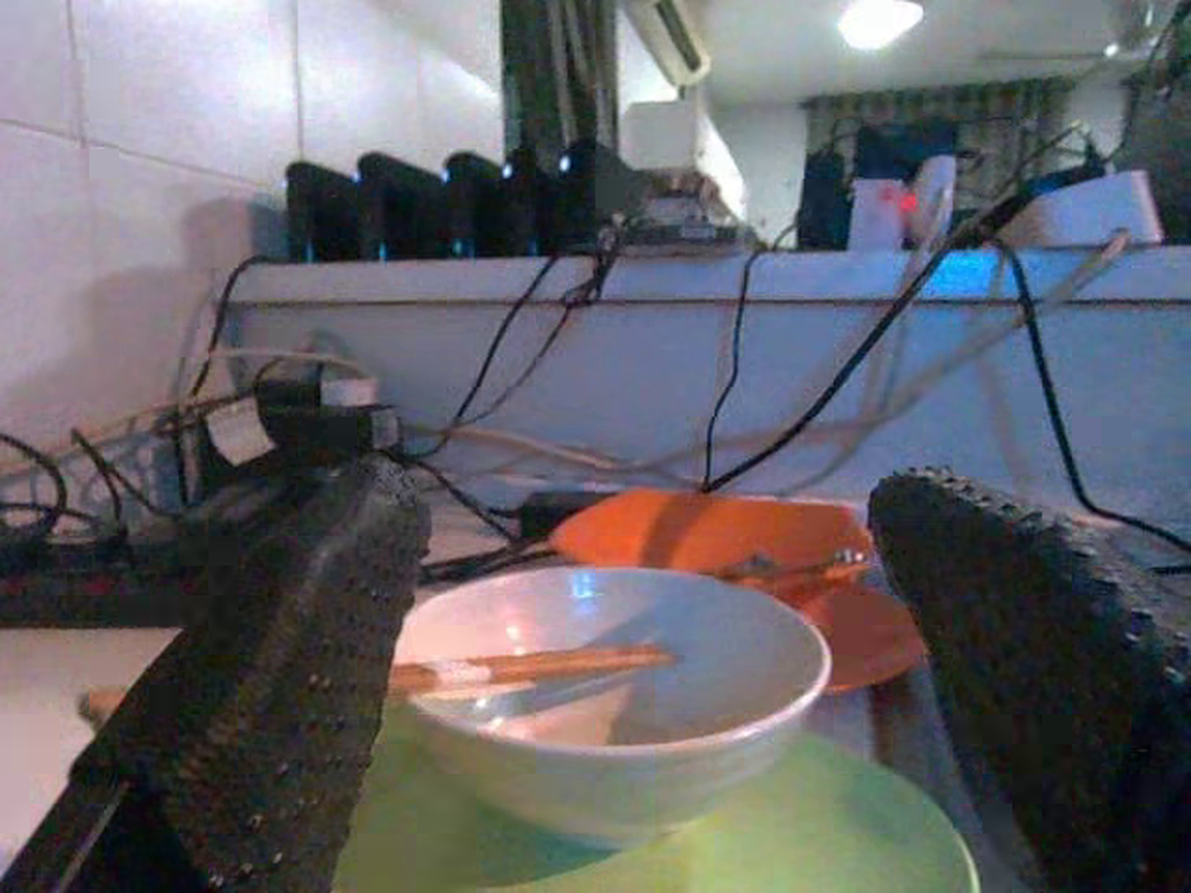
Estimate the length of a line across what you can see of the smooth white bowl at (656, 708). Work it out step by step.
True size ≈ 12.0 cm
Endpoints: (410, 702), (805, 713)
Size in pixels = sqrt((805 - 410)^2 + (713 - 702)^2) = 395 px
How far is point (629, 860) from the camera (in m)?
0.25
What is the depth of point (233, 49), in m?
0.78
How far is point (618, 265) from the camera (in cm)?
62.5
